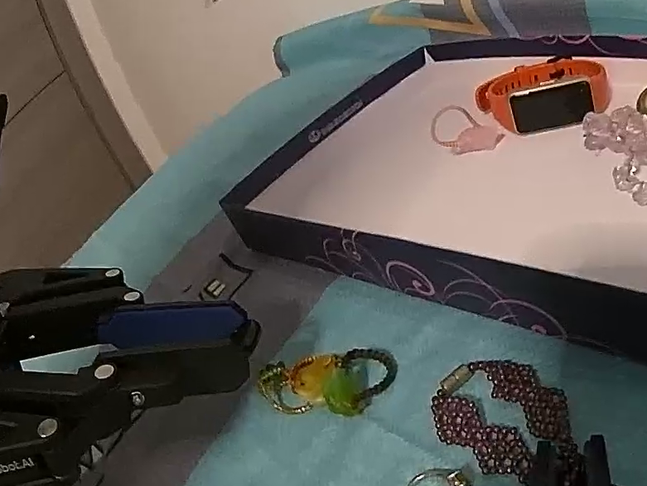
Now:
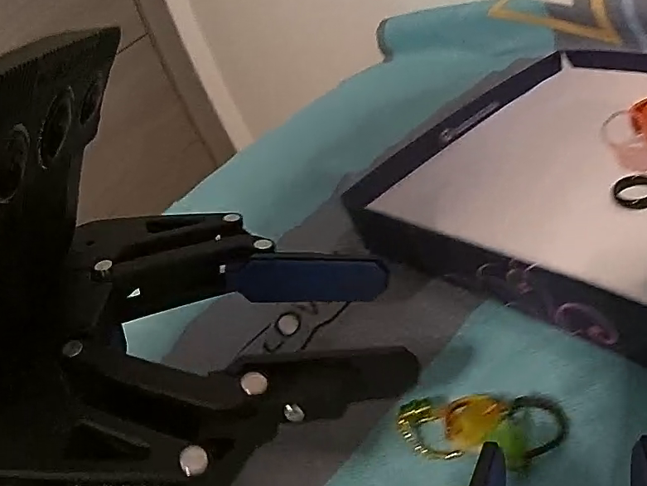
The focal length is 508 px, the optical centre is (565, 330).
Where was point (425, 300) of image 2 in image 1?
[291, 282]
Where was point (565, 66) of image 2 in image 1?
[428, 61]
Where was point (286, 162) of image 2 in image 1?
[187, 181]
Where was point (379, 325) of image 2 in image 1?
[254, 309]
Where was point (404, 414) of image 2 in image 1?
[262, 377]
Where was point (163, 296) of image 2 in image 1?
moved
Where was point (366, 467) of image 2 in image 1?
[238, 430]
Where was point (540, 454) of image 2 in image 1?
[367, 398]
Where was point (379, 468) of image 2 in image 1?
[247, 429]
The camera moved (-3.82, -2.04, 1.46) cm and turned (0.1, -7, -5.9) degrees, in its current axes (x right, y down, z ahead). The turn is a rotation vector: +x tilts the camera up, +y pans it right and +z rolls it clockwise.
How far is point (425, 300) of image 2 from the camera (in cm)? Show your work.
Same point in image 1: (291, 282)
Lens distortion: too large to triangulate
Estimated depth ~ 20.7 cm
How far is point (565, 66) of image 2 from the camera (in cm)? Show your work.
Same point in image 1: (428, 61)
Lens distortion: too large to triangulate
Estimated depth ~ 30.8 cm
